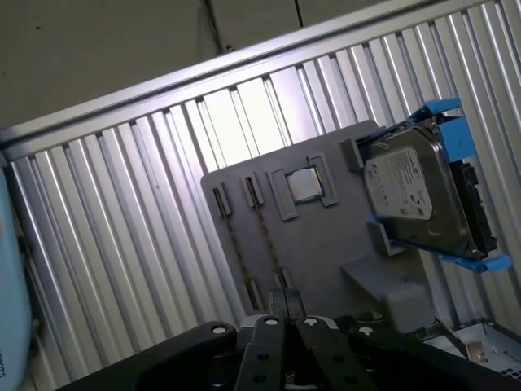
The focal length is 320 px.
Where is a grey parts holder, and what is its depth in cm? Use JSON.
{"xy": [295, 232], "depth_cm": 35.4}
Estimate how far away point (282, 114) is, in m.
0.36
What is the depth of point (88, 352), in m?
0.36
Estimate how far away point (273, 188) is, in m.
0.34
